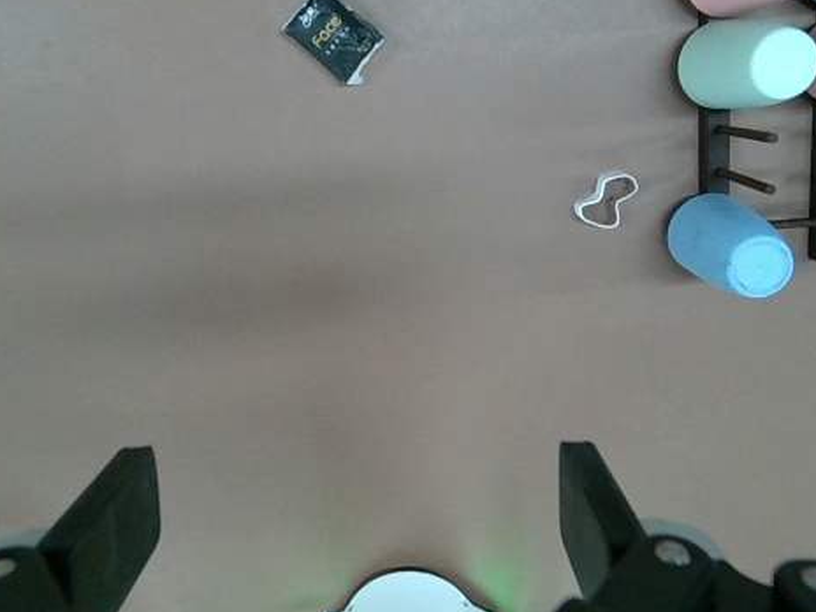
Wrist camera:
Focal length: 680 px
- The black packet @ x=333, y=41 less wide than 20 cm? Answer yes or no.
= Yes.
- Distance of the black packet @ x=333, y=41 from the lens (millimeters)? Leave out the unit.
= 605
